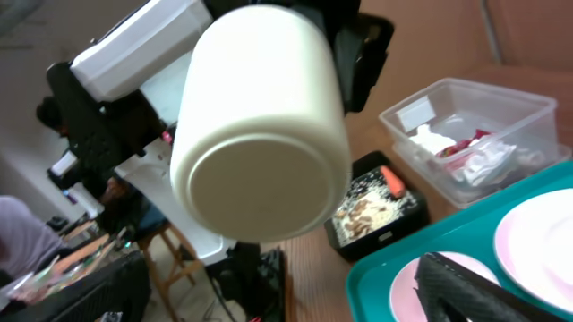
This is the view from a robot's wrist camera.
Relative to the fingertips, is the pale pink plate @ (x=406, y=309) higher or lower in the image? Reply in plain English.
In the image, the pale pink plate @ (x=406, y=309) appears lower than the fingertips.

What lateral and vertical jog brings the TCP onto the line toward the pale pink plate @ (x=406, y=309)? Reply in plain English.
About 16.1 centimetres right and 26.6 centimetres down.

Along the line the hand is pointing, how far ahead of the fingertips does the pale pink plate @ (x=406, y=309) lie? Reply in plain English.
Roughly 19.4 centimetres.

